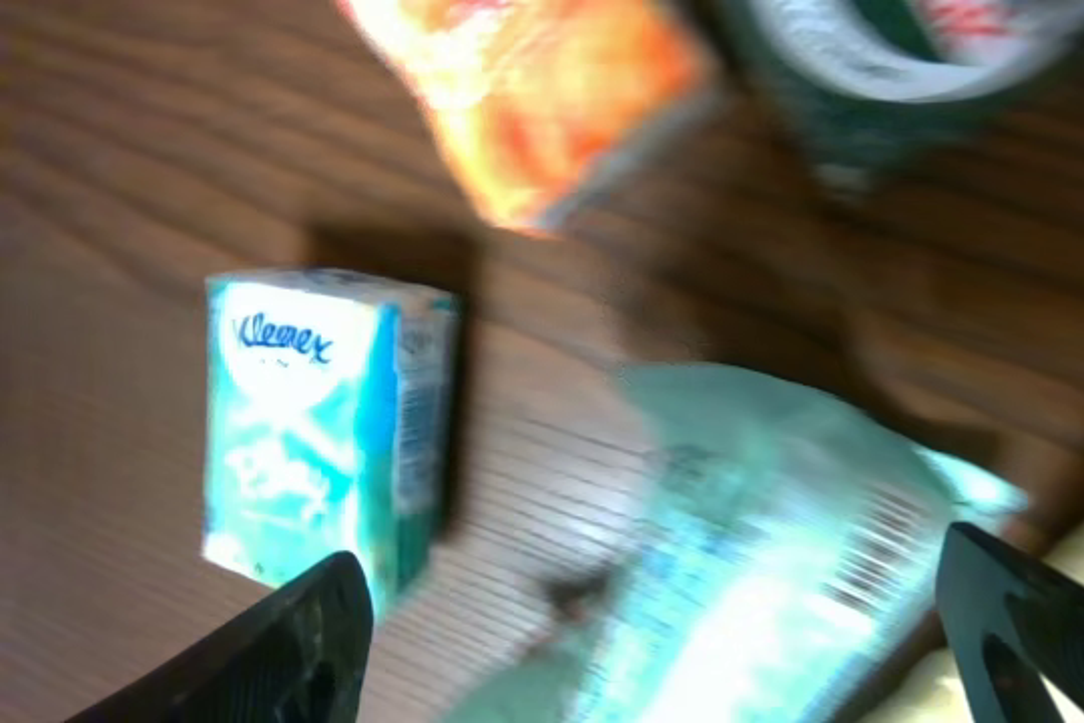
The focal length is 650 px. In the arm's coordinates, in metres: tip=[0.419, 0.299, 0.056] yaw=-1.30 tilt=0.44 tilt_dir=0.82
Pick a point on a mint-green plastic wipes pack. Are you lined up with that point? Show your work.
Mint-green plastic wipes pack: at (769, 589)
Spot straight below the gripper: (663, 550)
Offset right in the picture: about 0.018 m
Offset up in the picture: about -0.008 m
Picture right, in the arm's axes = (cos(yaw), sin(yaw)) = (cos(-1.30), sin(-1.30)) = (0.267, -0.964)
Picture up, in the arm's axes = (-sin(yaw), cos(yaw)) = (0.964, 0.267)
Move = offset right * picture right + offset up * picture up = 0.018 * (0.267, -0.964) + (-0.008) * (0.964, 0.267) = (-0.003, -0.019) m
New position = tip + move = (0.419, 0.299) + (-0.003, -0.019) = (0.416, 0.280) m
Length of the move = sqrt((-0.003)^2 + (-0.019)^2) = 0.019 m
Lined up (within 0.02 m)? 0.019 < 0.02, so yes
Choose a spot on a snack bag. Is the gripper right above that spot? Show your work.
Snack bag: at (551, 81)
Spot straight below the gripper: (663, 550)
Offset right in the picture: about -0.021 m
Offset up in the picture: about 0.084 m
Picture right, in the arm's axes = (cos(yaw), sin(yaw)) = (cos(-1.30), sin(-1.30)) = (0.267, -0.964)
Picture up, in the arm's axes = (-sin(yaw), cos(yaw)) = (0.964, 0.267)
Move = offset right * picture right + offset up * picture up = -0.021 * (0.267, -0.964) + 0.084 * (0.964, 0.267) = (0.075, 0.043) m
New position = tip + move = (0.419, 0.299) + (0.075, 0.043) = (0.494, 0.342) m
Length of the move = sqrt(0.075^2 + 0.043^2) = 0.086 m
Lined up (within 0.02 m)? 0.086 >= 0.02, so no
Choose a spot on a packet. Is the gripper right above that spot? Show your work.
Packet: at (332, 340)
Spot straight below the gripper: (663, 550)
Offset right in the picture: about -0.074 m
Offset up in the picture: about 0.036 m
Picture right, in the arm's axes = (cos(yaw), sin(yaw)) = (cos(-1.30), sin(-1.30)) = (0.267, -0.964)
Picture up, in the arm's axes = (-sin(yaw), cos(yaw)) = (0.964, 0.267)
Move = offset right * picture right + offset up * picture up = -0.074 * (0.267, -0.964) + 0.036 * (0.964, 0.267) = (0.015, 0.081) m
New position = tip + move = (0.419, 0.299) + (0.015, 0.081) = (0.434, 0.380) m
Length of the move = sqrt(0.015^2 + 0.081^2) = 0.082 m
Lined up (within 0.02 m)? 0.082 >= 0.02, so no
